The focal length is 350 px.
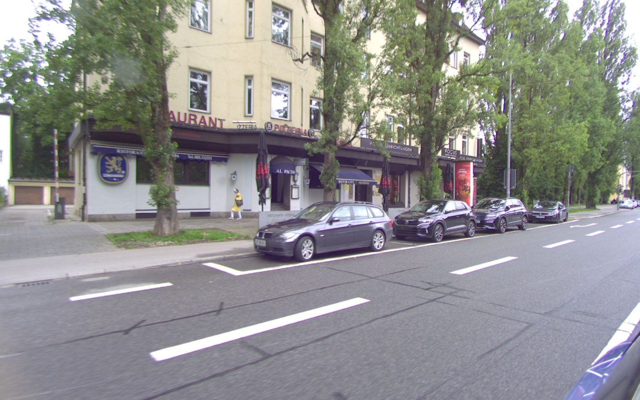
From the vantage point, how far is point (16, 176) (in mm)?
43023

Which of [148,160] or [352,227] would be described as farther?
[148,160]

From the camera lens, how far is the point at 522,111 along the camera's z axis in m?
32.4

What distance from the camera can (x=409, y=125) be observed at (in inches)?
788

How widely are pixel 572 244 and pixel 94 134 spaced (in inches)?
764

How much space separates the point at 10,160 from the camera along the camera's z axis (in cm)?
4014

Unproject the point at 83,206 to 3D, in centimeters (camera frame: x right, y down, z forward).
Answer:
(-1096, 31, 1614)

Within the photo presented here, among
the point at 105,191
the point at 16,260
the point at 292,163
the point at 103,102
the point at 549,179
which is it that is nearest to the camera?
the point at 16,260

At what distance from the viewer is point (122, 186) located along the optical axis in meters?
16.7

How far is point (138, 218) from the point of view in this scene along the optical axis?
17.1 m

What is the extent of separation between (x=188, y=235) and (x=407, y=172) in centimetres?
2272

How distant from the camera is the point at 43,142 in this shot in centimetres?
4177

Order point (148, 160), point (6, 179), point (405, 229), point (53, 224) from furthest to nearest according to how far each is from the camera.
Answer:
point (6, 179), point (53, 224), point (405, 229), point (148, 160)

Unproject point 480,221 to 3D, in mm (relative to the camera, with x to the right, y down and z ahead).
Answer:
(7460, 950, 16253)

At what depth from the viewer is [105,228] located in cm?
1325

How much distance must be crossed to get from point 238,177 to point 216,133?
2.83m

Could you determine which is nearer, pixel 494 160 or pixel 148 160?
pixel 148 160

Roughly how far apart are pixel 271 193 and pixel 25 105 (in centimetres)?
1453

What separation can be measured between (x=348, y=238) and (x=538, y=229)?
1318 centimetres

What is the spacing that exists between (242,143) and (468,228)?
12010 millimetres

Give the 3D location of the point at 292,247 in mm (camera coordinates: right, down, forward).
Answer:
(-655, 1094, 8337)

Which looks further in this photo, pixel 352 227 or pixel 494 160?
pixel 494 160

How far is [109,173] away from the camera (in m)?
16.1
